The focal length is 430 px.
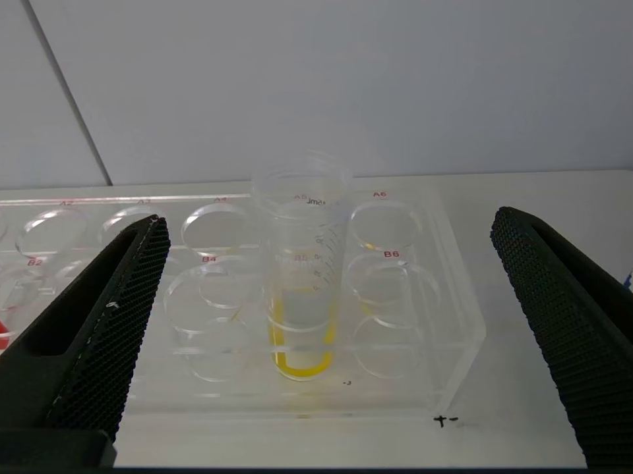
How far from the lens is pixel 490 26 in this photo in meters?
0.247

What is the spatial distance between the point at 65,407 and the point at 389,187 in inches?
10.61

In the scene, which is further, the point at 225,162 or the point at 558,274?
the point at 225,162

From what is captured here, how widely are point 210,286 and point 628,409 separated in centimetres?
19.5

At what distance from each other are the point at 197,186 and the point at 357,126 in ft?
0.405

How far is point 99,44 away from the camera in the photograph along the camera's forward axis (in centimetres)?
24.1

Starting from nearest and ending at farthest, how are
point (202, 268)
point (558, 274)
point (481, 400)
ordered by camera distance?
point (558, 274)
point (481, 400)
point (202, 268)

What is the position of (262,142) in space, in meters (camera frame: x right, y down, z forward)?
(-0.038, -0.065, 0.296)

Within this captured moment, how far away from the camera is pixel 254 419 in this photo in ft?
0.646

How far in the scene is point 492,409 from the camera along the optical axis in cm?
20.1

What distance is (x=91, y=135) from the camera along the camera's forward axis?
284mm

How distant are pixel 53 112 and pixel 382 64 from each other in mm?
210

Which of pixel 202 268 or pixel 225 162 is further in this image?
pixel 225 162

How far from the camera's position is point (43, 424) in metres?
0.063

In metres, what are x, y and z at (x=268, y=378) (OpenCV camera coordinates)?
(-0.024, 0.069, 0.209)

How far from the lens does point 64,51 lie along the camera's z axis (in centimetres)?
24.2

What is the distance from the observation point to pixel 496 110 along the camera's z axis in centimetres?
28.7
